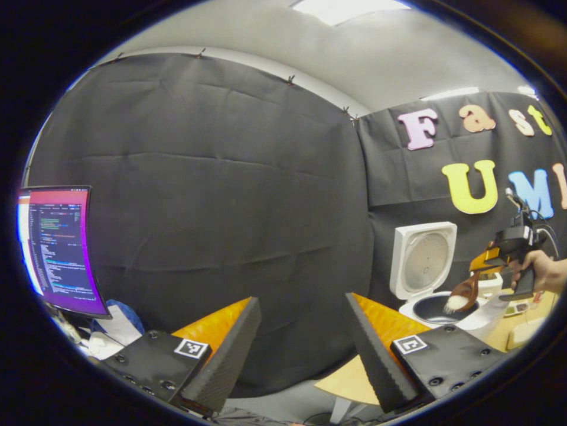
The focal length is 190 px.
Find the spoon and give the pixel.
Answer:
(462, 293)

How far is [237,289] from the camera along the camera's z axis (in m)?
0.61

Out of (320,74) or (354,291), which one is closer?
(354,291)

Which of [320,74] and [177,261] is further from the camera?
[320,74]

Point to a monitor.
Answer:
[57, 248]

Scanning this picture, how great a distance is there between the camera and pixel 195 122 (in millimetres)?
551

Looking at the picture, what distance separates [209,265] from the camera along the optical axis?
1.839 ft

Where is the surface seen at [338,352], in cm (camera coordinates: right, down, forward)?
(32.3, 103.0, 85.8)

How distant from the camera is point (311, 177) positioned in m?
0.91

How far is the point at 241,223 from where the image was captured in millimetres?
651

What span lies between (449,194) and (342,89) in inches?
104.56

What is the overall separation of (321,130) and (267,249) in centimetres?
82.0

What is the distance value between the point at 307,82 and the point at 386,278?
2.60 metres

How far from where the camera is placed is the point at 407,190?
0.94 metres

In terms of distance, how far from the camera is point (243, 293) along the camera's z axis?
62.0 centimetres

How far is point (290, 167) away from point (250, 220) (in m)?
0.34

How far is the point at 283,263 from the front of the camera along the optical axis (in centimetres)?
75.1

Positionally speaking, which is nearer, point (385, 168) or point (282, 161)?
point (282, 161)

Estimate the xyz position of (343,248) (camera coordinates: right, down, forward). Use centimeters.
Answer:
(32.7, 22.4, 98.0)
